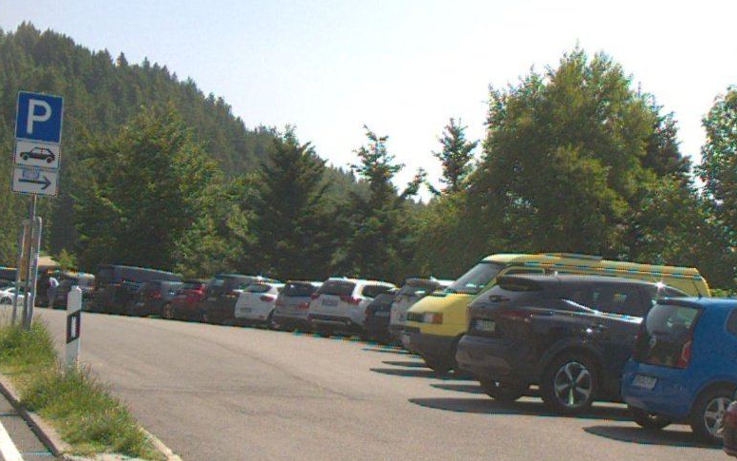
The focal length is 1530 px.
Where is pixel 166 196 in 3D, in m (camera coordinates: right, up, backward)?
(-9.46, 1.51, -71.43)

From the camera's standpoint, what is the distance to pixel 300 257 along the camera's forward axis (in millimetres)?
63075

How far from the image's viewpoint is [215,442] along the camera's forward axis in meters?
13.0

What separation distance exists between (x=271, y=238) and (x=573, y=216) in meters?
21.6

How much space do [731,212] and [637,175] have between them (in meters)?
3.89

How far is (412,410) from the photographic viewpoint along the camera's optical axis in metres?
17.5

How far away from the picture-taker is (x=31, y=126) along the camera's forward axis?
64.0ft

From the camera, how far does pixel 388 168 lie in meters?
64.9

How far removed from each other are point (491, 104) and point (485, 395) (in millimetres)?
28221

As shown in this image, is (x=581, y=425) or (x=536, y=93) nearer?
(x=581, y=425)

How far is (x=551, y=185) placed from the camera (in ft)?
154

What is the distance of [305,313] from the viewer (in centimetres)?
4713

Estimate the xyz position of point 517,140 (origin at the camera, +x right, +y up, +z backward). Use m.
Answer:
(4.45, 2.60, -46.83)

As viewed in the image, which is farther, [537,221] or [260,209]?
[260,209]

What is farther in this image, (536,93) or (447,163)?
(447,163)

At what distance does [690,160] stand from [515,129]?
601 cm

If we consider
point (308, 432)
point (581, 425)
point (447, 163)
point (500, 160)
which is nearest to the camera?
point (308, 432)

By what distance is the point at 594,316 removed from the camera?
18.5 meters

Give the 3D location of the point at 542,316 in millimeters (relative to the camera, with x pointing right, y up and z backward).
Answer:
(2043, -954, -18283)

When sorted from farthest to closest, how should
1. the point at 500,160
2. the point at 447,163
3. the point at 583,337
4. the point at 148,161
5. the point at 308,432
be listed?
the point at 148,161, the point at 447,163, the point at 500,160, the point at 583,337, the point at 308,432

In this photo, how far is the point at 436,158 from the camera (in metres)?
64.0

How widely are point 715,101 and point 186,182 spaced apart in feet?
99.2

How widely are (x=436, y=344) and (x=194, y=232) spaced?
158 ft
